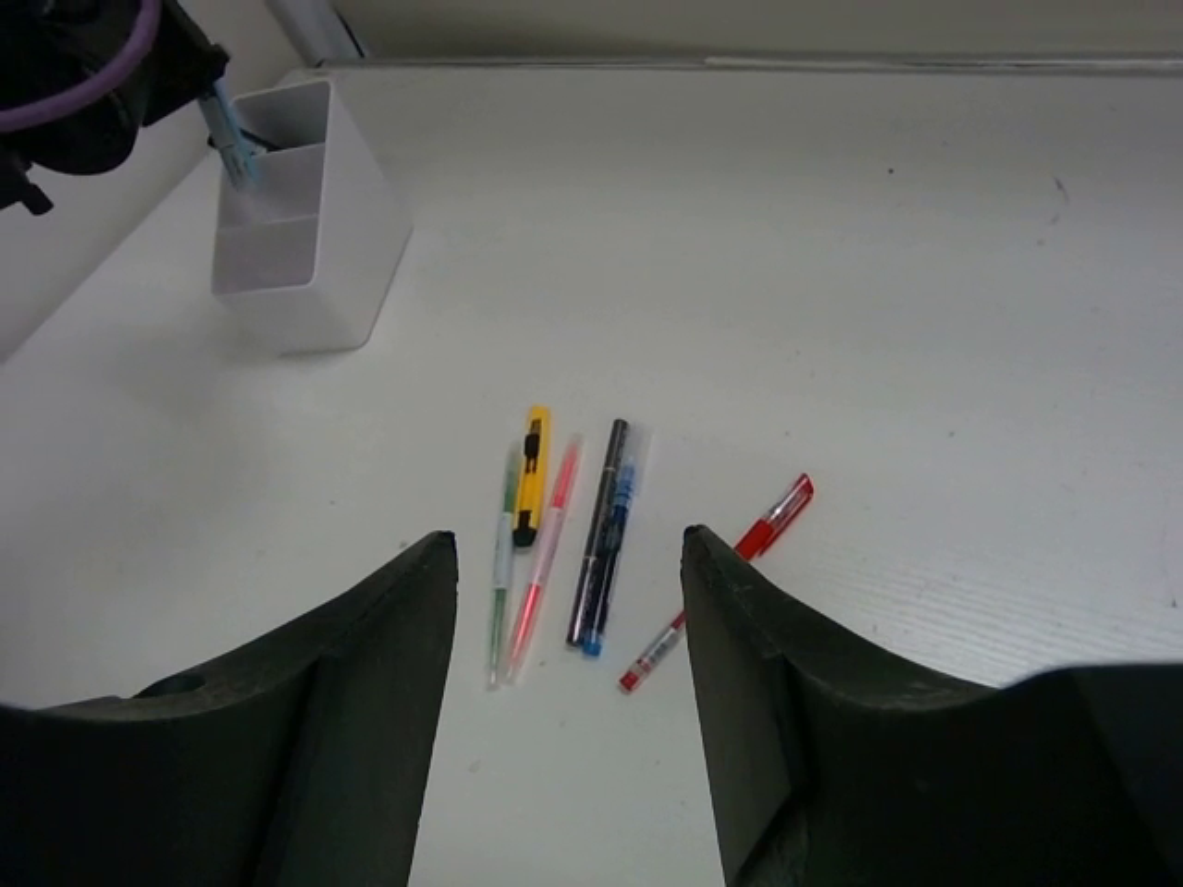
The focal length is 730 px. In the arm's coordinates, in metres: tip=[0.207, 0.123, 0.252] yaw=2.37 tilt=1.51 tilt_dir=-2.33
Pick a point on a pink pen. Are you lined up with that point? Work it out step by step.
Pink pen: pixel (551, 527)
Spot straight below the gripper: (722, 785)
Offset right in the image ~ -0.082 m
Offset up in the image ~ 0.143 m
Image right, in the arm's axes = (cos(yaw), sin(yaw)) = (cos(2.37), sin(2.37)) = (-0.717, 0.697)
Image up, in the arm's axes = (-sin(yaw), cos(yaw)) = (-0.697, -0.717)
Move = offset right * image right + offset up * image up = -0.082 * (-0.717, 0.697) + 0.143 * (-0.697, -0.717) = (-0.041, -0.160) m
Goal = tip + move = (0.207, 0.123) + (-0.041, -0.160) = (0.166, -0.037) m
Distance to move = sqrt((-0.041)**2 + (-0.160)**2) = 0.165 m
Lined up (within 0.02 m)? 0.165 >= 0.02, so no
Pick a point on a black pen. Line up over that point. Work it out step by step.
Black pen: pixel (588, 573)
Spot straight below the gripper: (722, 785)
Offset right in the image ~ -0.060 m
Offset up in the image ~ 0.110 m
Image right, in the arm's axes = (cos(yaw), sin(yaw)) = (cos(2.37), sin(2.37)) = (-0.717, 0.697)
Image up, in the arm's axes = (-sin(yaw), cos(yaw)) = (-0.697, -0.717)
Move = offset right * image right + offset up * image up = -0.060 * (-0.717, 0.697) + 0.110 * (-0.697, -0.717) = (-0.034, -0.121) m
Goal = tip + move = (0.207, 0.123) + (-0.034, -0.121) = (0.173, 0.002) m
Distance to move = sqrt((-0.034)**2 + (-0.121)**2) = 0.126 m
Lined up before the move (within 0.02 m)? 0.126 >= 0.02, so no
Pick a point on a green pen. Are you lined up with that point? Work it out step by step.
Green pen: pixel (503, 555)
Spot straight below the gripper: (722, 785)
Offset right in the image ~ -0.111 m
Offset up in the image ~ 0.129 m
Image right, in the arm's axes = (cos(yaw), sin(yaw)) = (cos(2.37), sin(2.37)) = (-0.717, 0.697)
Image up, in the arm's axes = (-sin(yaw), cos(yaw)) = (-0.697, -0.717)
Move = offset right * image right + offset up * image up = -0.111 * (-0.717, 0.697) + 0.129 * (-0.697, -0.717) = (-0.010, -0.170) m
Goal = tip + move = (0.207, 0.123) + (-0.010, -0.170) = (0.197, -0.047) m
Distance to move = sqrt((-0.010)**2 + (-0.170)**2) = 0.170 m
Lined up (within 0.02 m)? 0.170 >= 0.02, so no
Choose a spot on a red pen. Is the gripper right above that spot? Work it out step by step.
Red pen: pixel (773, 522)
Spot straight below the gripper: (722, 785)
Offset right in the image ~ 0.042 m
Offset up in the image ~ 0.129 m
Image right, in the arm's axes = (cos(yaw), sin(yaw)) = (cos(2.37), sin(2.37)) = (-0.717, 0.697)
Image up, in the arm's axes = (-sin(yaw), cos(yaw)) = (-0.697, -0.717)
Move = offset right * image right + offset up * image up = 0.042 * (-0.717, 0.697) + 0.129 * (-0.697, -0.717) = (-0.120, -0.063) m
Goal = tip + move = (0.207, 0.123) + (-0.120, -0.063) = (0.087, 0.060) m
Distance to move = sqrt((-0.120)**2 + (-0.063)**2) = 0.136 m
Lined up (within 0.02 m)? 0.136 >= 0.02, so no
